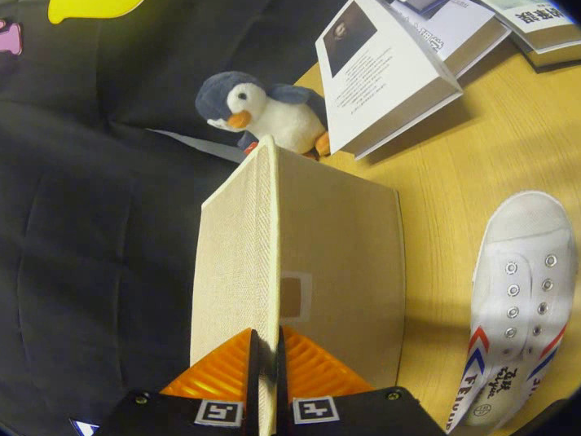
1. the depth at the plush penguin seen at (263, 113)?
It's roughly 0.360m from the lens.
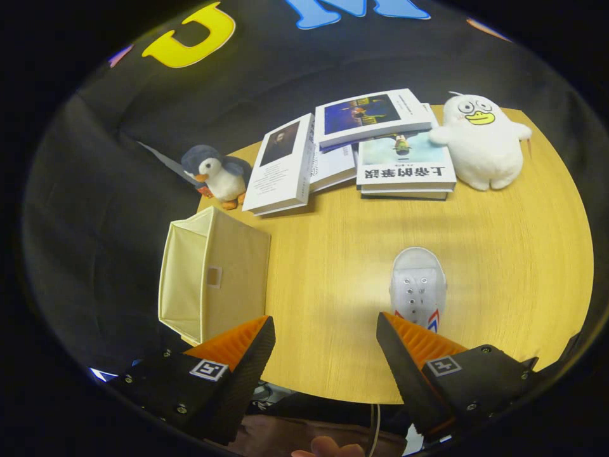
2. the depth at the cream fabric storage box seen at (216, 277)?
It's roughly 0.326m from the lens.
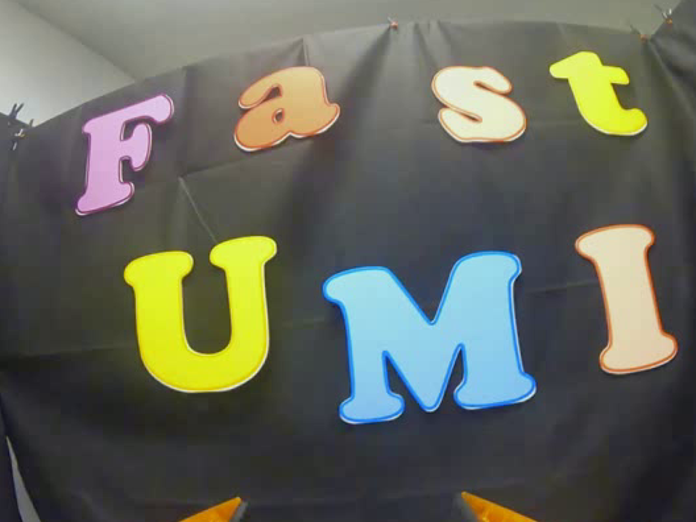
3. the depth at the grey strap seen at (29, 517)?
It's roughly 0.786m from the lens.
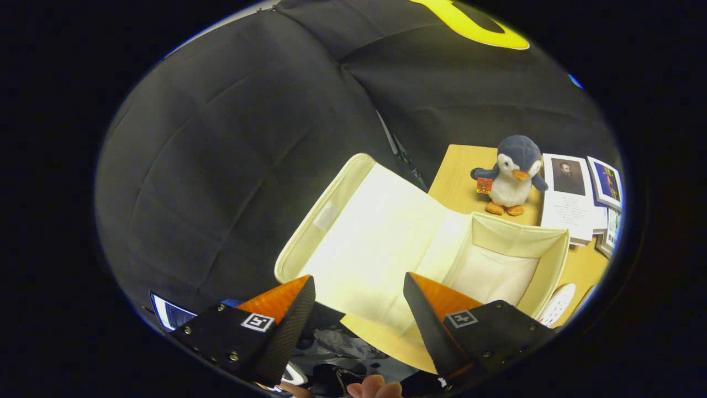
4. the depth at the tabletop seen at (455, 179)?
It's roughly 0.540m from the lens.
